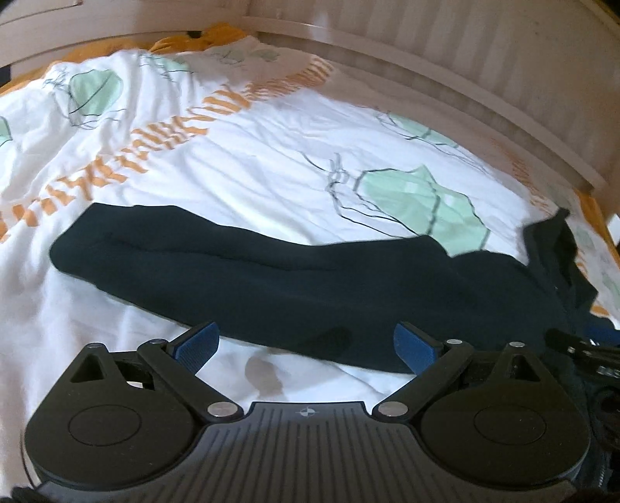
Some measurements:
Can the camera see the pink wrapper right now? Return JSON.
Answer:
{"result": false}
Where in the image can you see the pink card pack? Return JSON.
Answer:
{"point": null}
